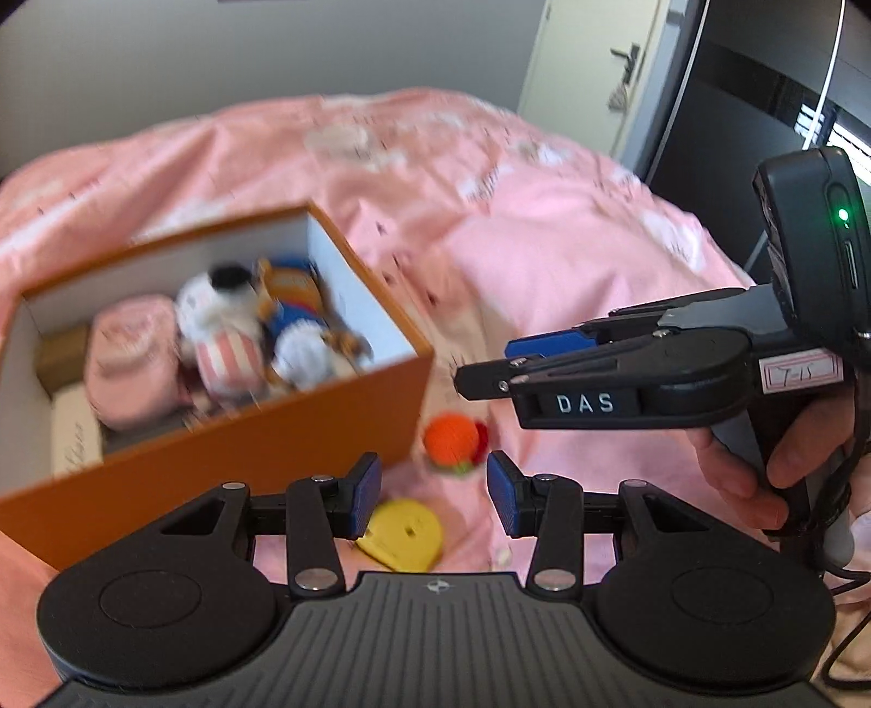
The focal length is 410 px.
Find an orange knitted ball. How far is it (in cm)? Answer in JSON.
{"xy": [455, 439], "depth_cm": 29.7}
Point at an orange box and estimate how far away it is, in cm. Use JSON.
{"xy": [255, 435], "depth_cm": 18.6}
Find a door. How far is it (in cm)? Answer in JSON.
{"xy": [593, 72], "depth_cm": 175.6}
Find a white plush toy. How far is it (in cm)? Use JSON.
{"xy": [222, 310], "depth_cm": 28.4}
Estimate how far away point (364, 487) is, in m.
0.117
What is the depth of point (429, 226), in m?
0.524
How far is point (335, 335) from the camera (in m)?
0.303
